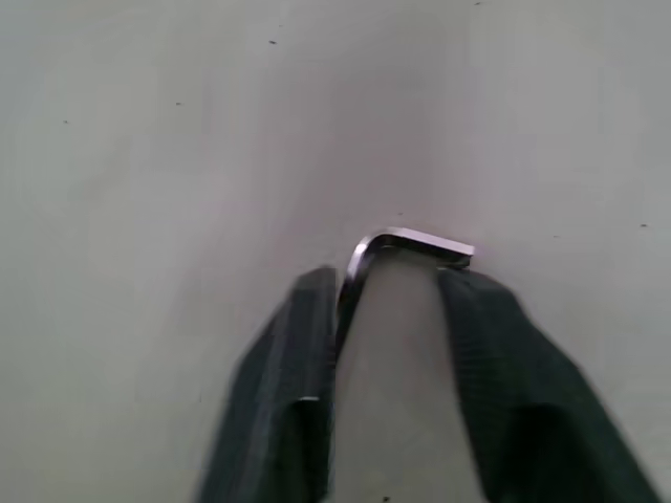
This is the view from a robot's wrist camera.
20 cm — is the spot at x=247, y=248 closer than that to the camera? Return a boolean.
True
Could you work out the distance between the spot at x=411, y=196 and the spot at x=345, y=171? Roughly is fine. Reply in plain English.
Straight-line distance, the spot at x=411, y=196 to the spot at x=345, y=171: 2 cm.
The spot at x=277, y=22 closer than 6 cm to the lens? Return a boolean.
False
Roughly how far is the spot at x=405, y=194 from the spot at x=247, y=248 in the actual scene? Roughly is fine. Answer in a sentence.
The distance of the spot at x=405, y=194 from the spot at x=247, y=248 is about 4 cm.
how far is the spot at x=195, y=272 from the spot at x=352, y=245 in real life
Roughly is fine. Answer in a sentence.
Between the spot at x=352, y=245 and the spot at x=195, y=272, the distance is 4 cm.
